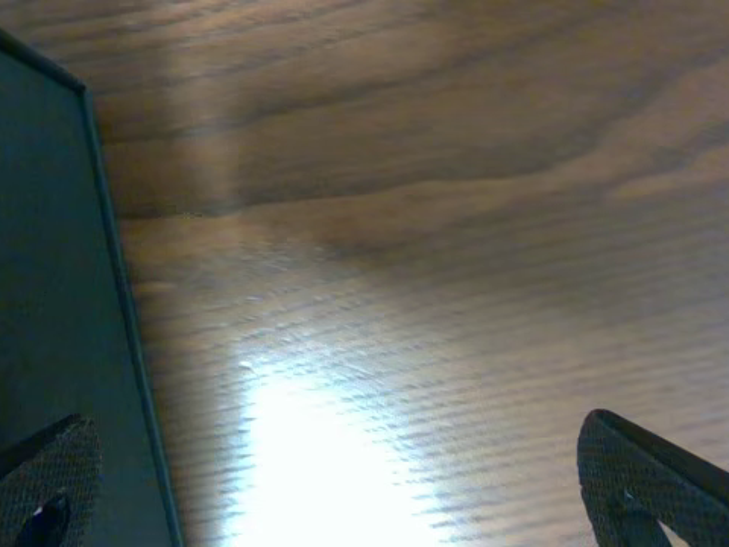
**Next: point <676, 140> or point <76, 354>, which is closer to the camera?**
point <76, 354>

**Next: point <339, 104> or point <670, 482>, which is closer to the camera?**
point <670, 482>

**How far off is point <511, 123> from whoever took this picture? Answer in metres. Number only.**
0.155

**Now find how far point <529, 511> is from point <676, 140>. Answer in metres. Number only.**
0.125

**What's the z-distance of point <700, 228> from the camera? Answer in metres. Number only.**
0.158

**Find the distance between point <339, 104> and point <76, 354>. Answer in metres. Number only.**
0.103

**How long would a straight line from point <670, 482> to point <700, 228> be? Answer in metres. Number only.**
0.116

